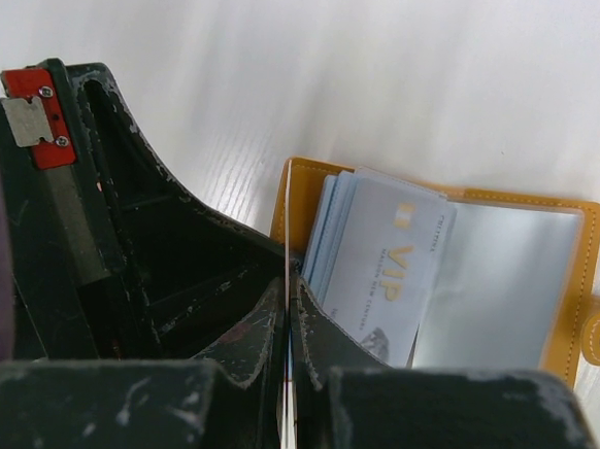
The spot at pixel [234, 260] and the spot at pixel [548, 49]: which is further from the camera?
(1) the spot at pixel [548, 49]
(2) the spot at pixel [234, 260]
(1) the spot at pixel [548, 49]
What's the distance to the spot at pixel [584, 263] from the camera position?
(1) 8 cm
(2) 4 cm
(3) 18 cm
(3) 18 cm
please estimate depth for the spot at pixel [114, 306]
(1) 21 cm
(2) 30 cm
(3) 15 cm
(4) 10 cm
(4) 10 cm
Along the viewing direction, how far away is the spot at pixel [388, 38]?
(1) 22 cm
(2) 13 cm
(1) 22 cm
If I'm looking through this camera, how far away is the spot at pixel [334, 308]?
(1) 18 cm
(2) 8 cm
(1) 18 cm
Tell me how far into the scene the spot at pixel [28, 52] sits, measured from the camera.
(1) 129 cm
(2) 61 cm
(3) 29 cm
(3) 29 cm
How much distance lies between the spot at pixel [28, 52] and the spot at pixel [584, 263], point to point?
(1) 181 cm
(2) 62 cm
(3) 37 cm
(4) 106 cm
(3) 37 cm
